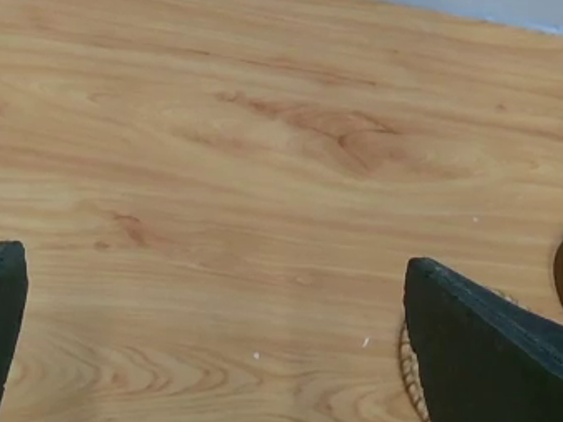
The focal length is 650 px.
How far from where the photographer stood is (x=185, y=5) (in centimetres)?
46.9

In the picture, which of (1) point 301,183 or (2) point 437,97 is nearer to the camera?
(1) point 301,183

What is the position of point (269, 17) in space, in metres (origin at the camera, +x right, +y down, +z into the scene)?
(-0.009, -0.147, 0.488)

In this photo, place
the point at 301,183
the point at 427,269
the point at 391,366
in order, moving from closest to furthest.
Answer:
the point at 427,269 < the point at 391,366 < the point at 301,183

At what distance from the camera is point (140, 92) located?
416 millimetres

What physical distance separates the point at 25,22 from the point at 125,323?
223mm

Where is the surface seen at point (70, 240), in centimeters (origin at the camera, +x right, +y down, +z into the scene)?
(-11.6, 1.6, 34.9)

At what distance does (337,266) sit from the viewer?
1.276 feet

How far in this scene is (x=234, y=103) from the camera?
43.4 cm

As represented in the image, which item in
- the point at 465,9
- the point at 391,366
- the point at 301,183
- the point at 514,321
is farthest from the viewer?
the point at 465,9

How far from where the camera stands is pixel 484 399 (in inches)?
4.35

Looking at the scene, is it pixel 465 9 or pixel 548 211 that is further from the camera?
pixel 465 9

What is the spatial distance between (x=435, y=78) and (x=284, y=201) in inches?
7.07

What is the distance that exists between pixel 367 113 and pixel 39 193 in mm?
232

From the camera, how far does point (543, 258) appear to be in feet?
1.441

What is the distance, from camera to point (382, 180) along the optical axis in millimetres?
435

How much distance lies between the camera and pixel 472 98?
1.651 feet

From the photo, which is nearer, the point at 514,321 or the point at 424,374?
the point at 514,321

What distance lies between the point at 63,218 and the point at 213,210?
0.285 ft

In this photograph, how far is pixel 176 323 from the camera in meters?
0.343

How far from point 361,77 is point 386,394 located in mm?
233

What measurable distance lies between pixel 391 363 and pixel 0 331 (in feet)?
0.891

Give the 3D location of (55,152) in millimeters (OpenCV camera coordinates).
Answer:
(-134, -35, 374)
